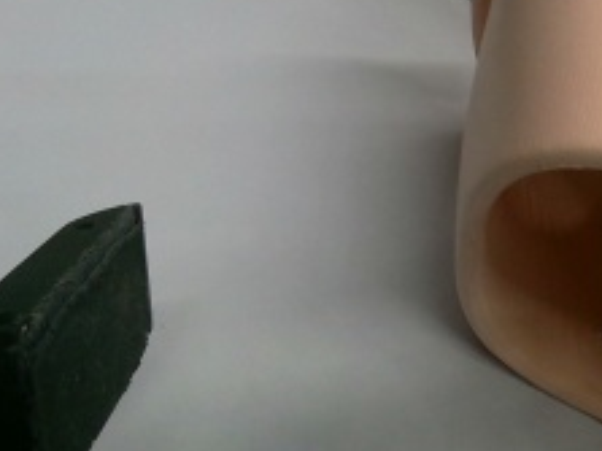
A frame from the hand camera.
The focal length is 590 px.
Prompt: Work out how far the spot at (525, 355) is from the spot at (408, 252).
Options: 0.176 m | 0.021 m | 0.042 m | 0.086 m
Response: 0.042 m

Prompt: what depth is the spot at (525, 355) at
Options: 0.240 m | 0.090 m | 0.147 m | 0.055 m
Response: 0.147 m

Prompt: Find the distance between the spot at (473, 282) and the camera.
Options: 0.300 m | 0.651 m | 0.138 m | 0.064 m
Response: 0.138 m

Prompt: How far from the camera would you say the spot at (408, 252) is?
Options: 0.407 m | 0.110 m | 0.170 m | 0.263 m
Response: 0.170 m

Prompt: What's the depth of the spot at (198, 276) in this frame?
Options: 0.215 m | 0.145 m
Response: 0.145 m

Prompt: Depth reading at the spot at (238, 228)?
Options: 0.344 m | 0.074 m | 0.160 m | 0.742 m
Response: 0.160 m

